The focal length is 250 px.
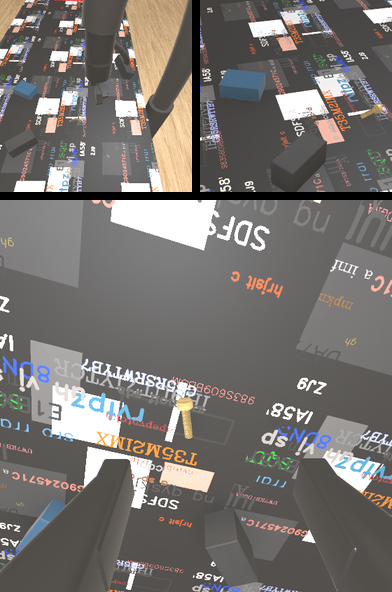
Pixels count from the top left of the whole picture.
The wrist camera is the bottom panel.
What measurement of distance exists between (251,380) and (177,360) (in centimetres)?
7.0

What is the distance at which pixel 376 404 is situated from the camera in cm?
24.0

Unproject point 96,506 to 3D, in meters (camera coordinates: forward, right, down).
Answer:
(0.063, -0.025, 0.028)

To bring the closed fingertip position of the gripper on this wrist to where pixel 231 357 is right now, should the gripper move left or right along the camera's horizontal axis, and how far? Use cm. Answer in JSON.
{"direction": "right", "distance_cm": 2.5}

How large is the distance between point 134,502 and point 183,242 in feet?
0.90

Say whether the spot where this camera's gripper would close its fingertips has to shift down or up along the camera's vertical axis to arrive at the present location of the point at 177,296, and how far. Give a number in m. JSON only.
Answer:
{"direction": "up", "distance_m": 0.108}

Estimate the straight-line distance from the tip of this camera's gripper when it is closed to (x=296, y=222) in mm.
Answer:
189

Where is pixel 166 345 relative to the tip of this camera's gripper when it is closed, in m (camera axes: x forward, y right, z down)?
(0.132, -0.032, -0.072)

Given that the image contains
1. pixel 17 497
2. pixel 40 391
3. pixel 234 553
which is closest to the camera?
pixel 40 391

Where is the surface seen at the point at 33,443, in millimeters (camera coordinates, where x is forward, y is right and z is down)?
(266, -171, 51)

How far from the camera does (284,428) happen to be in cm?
25.4

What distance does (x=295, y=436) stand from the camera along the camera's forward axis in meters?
0.26

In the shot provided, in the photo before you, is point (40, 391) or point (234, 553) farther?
point (234, 553)

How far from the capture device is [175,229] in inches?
7.15

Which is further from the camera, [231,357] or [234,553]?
[234,553]

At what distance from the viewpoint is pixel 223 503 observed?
300 millimetres

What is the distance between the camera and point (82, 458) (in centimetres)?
27.3

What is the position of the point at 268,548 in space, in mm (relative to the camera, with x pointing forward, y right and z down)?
(334, 96, 203)

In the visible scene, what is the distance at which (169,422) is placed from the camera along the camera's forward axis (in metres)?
0.25

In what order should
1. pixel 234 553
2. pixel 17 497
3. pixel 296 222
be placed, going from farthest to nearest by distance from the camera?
pixel 17 497 → pixel 234 553 → pixel 296 222

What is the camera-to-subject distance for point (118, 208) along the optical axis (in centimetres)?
17.7

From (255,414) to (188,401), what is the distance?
0.07 metres

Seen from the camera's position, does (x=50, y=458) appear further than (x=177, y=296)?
Yes

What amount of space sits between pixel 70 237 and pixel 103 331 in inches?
2.75

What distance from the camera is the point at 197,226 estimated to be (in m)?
0.18

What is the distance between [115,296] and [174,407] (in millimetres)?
109

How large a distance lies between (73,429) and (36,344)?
88 millimetres
